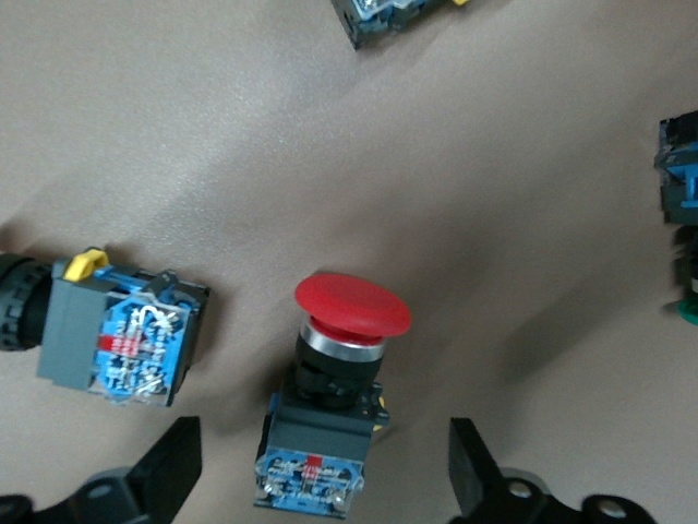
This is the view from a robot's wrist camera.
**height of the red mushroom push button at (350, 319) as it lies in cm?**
I'd say 3.0 centimetres.

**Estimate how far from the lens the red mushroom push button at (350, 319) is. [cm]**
About 13.0 centimetres.

